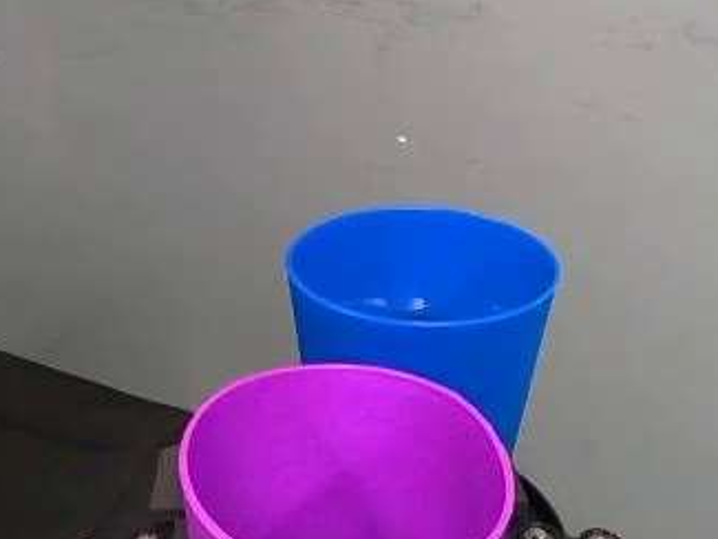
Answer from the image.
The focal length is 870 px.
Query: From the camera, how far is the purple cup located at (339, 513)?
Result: 16.3 cm
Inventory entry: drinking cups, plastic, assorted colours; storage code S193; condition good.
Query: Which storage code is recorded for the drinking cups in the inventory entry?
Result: The recorded storage code is S193.
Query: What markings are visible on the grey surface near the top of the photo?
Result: The grey surface bears faint, darker smudges and streaks near the top of the photo.
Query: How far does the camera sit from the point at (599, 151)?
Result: 60.2 cm
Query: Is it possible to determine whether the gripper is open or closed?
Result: No, the gripper's jaws are not visible clearly enough to determine whether it is open or closed.
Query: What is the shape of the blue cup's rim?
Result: Round
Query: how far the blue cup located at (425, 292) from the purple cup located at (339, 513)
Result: 8.6 cm
